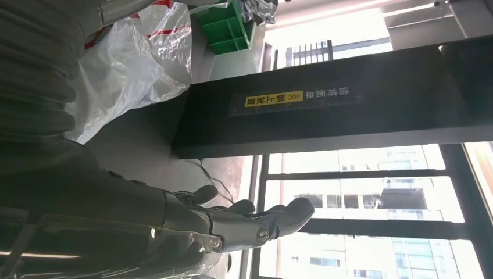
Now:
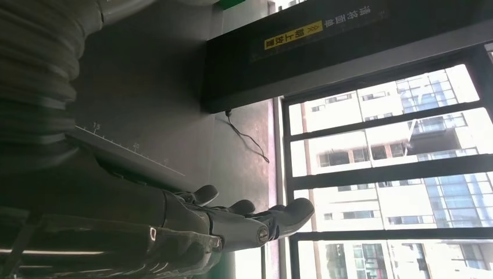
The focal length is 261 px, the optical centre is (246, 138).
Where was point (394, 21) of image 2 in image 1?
[369, 108]
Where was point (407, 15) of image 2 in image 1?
[381, 105]
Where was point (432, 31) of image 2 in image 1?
[402, 125]
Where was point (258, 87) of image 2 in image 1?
[232, 143]
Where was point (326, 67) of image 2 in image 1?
[300, 138]
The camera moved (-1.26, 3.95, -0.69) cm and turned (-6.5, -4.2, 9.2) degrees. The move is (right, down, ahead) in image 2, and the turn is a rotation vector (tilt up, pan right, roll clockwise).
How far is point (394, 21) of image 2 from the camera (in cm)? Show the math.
In image 1: (369, 108)
Lens distortion: small
Without the rotation = (369, 108) rotated by (6.5, 4.2, -9.2) degrees = (387, 53)
Disparity in y = 53 - 21 = 32 px
Pixels from centre = 53 - 138 = -85 px
Depth = (focal length * move down - pixels from centre * move ahead) / disparity = (261 * 3.95 - (-85) * (-0.69)) / 32 = (1030.95 - 58.65) / 32 = 972.3 / 32 = 30.4 cm
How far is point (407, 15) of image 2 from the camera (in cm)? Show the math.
In image 1: (381, 105)
Lens distortion: small
Without the rotation = (381, 105) rotated by (6.5, 4.2, -9.2) degrees = (400, 48)
Disparity in y = 48 - 15 = 33 px
Pixels from centre = 48 - 138 = -90 px
Depth = (focal length * move down - pixels from centre * move ahead) / disparity = (261 * 3.95 - (-90) * (-0.69)) / 33 = (1030.95 - 62.1) / 33 = 968.85 / 33 = 29.4 cm
